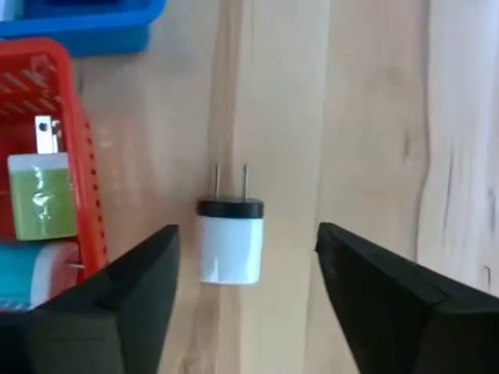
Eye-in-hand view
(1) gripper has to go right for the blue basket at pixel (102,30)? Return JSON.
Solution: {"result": false}
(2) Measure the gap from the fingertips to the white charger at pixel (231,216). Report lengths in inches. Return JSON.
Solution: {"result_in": 1.3}
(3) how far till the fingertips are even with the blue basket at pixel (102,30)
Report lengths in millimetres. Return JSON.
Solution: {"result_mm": 29}
